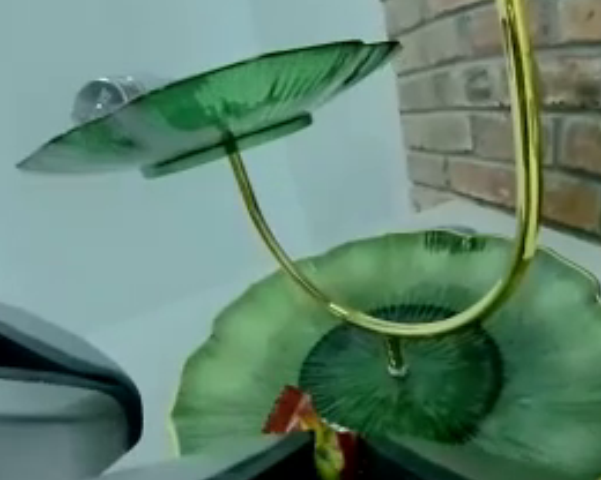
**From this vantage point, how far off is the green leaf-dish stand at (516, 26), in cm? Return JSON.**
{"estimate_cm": 7.9}

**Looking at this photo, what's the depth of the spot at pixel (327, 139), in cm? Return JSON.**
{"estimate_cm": 53.9}

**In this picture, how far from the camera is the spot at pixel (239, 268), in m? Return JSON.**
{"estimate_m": 0.625}

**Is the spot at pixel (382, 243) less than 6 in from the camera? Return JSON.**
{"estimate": false}

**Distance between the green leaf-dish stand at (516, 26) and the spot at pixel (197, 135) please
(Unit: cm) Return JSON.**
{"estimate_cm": 11.0}

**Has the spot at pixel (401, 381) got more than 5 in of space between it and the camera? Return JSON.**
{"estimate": true}

